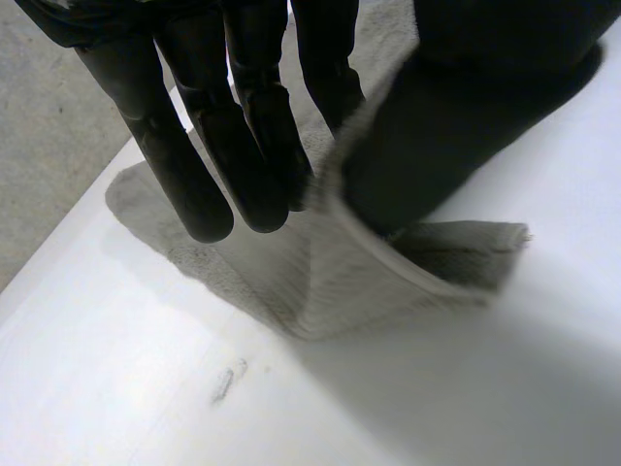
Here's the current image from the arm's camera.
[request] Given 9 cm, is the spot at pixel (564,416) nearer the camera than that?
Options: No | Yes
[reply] No
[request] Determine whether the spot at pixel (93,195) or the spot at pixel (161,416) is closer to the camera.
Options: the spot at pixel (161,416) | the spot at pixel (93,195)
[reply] the spot at pixel (161,416)
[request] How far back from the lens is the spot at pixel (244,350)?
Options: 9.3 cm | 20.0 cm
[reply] 20.0 cm
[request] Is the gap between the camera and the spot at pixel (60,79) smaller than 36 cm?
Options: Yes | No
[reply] No
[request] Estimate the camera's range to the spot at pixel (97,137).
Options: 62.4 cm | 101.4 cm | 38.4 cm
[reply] 62.4 cm
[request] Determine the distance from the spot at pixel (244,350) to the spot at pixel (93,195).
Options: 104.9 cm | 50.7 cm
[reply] 50.7 cm
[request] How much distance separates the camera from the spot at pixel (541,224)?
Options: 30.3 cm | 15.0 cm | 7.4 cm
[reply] 15.0 cm
